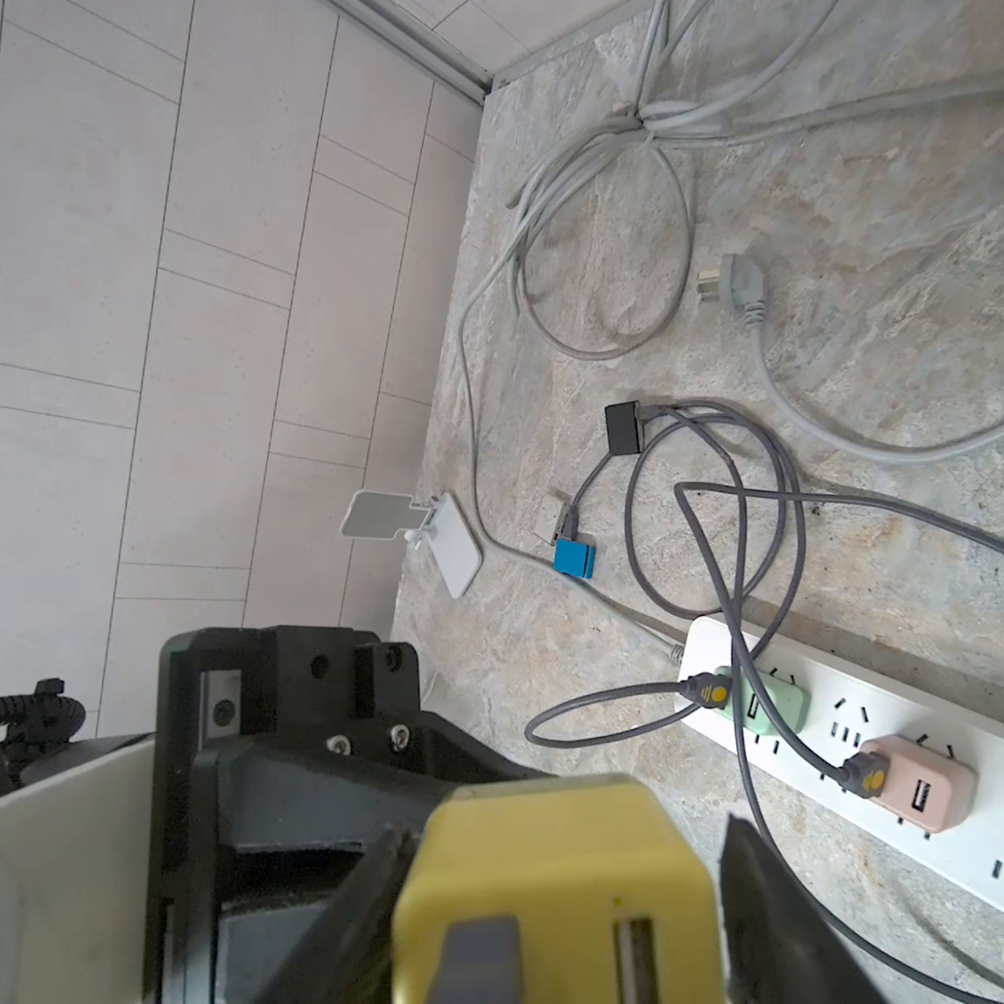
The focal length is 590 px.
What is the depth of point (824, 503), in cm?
38.3
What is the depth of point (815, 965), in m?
0.066
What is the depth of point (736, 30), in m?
0.465
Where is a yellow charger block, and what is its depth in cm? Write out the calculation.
Location: (571, 856)
Edge pixels: (403, 889), (712, 889)
Span in pixels = 712 - 403 = 309 px
Physical span ≈ 3.8 cm
Distance = focal length × physical span / span in pixels = 590 × 3.8 / 309 = 7.3 cm
